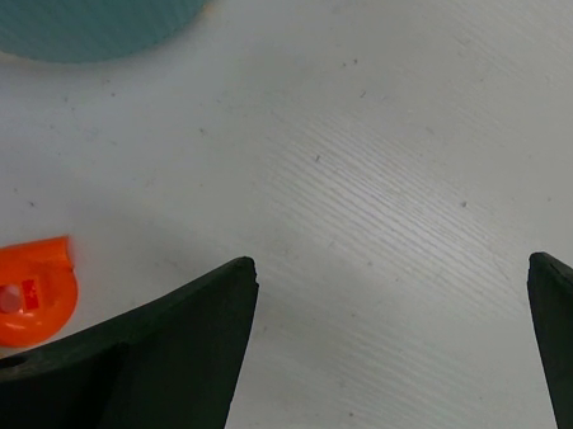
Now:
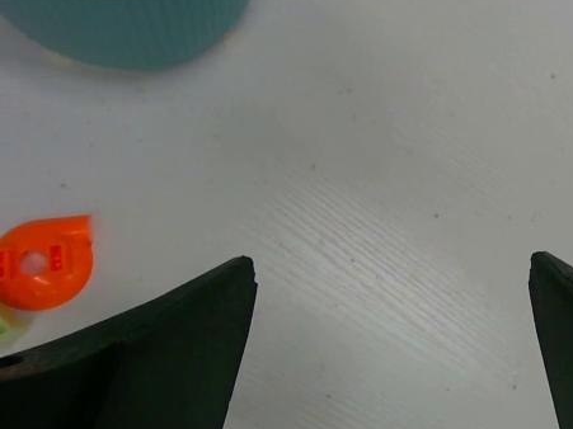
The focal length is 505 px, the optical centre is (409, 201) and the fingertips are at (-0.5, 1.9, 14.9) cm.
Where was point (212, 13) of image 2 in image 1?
out of view
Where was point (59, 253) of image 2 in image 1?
[33, 288]
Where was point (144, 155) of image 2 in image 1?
[120, 160]
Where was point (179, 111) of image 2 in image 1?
[157, 103]
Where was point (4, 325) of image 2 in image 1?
out of view
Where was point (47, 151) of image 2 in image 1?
[7, 167]
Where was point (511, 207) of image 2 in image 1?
[550, 186]
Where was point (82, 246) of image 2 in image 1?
[62, 272]
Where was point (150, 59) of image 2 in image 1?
[111, 49]
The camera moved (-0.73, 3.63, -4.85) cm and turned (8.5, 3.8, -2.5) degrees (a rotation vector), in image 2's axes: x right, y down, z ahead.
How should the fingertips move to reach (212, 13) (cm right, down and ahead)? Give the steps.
Same point in image 1: out of view, so can't triangulate
Depth by eye ≈ 25.3 cm
Right of the camera ≈ -10.0 cm
Down from the camera ≈ -9.6 cm
Offset = (right, down, depth) - fingertips = (-10.0, -9.6, 25.3) - (-0.5, 1.9, 14.9) = (-9.5, -11.5, 10.4) cm
Between the fingers? no
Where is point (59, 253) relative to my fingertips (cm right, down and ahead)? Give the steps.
Same point in image 1: (33, 288)
Lens distortion: small
With the camera's turn undone = (33, 288) rotated by (-8.5, -3.8, 2.5) degrees = (-43, 356)
Parallax in y = 356 - 253 = 103 px
Pixels from centre = 356 - 201 = 155 px
Depth = (focal length * move down - pixels from centre * move ahead) / parallax = (505 * 3.63 - 155 * (-4.85)) / 103 = (1833.15 - (-751.75)) / 103 = 2584.9 / 103 = 25.1 cm
Right of the camera ≈ -17.7 cm
Down from the camera ≈ 2.6 cm
Offset = (right, down, depth) - fingertips = (-17.7, 2.6, 25.1) - (-0.5, 1.9, 14.9) = (-17.2, 0.7, 10.2) cm
Between the fingers? no
